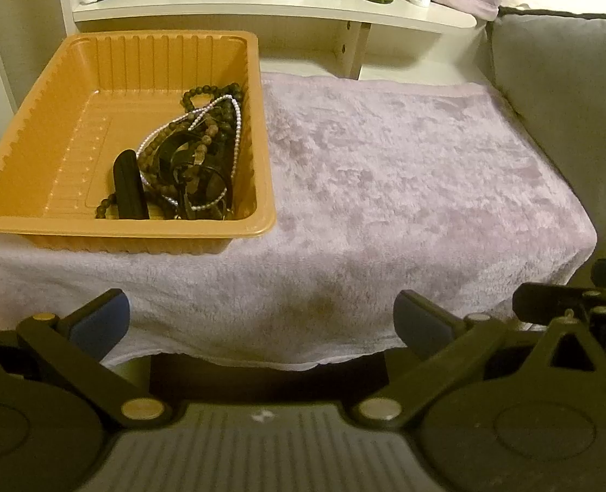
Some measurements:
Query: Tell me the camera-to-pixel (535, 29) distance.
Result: 41.2 centimeters.
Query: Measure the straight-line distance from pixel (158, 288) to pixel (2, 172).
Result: 14.9 centimeters.
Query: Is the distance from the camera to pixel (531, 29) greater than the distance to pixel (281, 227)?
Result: Yes.
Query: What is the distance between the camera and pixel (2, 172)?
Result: 23.1 centimeters.
